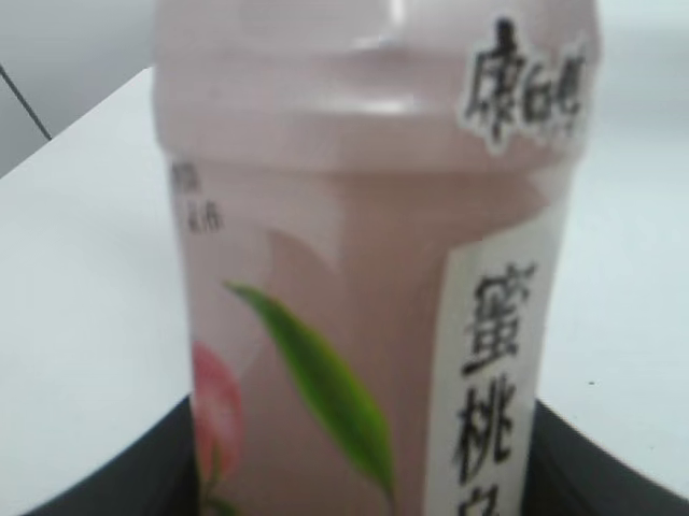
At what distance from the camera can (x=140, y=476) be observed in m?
0.075

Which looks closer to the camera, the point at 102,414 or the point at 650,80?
the point at 102,414

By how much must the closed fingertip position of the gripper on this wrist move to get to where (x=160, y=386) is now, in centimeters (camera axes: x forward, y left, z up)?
(9.5, 7.7, -2.3)

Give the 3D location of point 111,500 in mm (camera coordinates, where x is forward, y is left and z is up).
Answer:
(69, 30, -34)

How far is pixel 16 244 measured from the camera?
30.9 cm

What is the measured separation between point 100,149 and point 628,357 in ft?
1.128

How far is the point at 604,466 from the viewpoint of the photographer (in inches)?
3.06

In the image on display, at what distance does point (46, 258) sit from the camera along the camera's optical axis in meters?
0.294

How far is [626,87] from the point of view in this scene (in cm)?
30.1

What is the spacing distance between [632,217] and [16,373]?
28.0cm

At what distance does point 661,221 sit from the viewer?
0.230m

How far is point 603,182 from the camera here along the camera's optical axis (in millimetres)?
257

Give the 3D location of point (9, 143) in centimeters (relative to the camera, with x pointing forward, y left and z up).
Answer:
(46.7, 29.3, 8.5)

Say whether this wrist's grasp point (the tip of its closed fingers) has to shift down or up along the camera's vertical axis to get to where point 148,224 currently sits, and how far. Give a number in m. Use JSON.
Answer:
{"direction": "up", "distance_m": 0.045}

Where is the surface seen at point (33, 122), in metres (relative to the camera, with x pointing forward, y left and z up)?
(0.482, 0.280, 0.107)

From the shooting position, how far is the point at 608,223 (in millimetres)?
238

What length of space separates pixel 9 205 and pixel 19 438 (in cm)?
18.7

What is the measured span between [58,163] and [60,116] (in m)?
0.161

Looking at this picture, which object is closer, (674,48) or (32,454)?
(32,454)

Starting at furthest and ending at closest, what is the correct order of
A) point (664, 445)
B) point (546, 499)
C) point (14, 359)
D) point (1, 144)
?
point (1, 144), point (14, 359), point (664, 445), point (546, 499)

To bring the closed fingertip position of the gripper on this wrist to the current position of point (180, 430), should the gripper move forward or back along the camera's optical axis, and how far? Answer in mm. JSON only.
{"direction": "back", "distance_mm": 33}

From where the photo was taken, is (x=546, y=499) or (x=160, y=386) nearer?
(x=546, y=499)

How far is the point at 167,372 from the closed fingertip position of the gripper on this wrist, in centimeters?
12.6

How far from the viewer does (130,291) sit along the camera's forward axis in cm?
26.2

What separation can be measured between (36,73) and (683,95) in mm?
497

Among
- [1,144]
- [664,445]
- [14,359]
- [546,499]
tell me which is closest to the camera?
[546,499]

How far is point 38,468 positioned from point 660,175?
0.950 feet
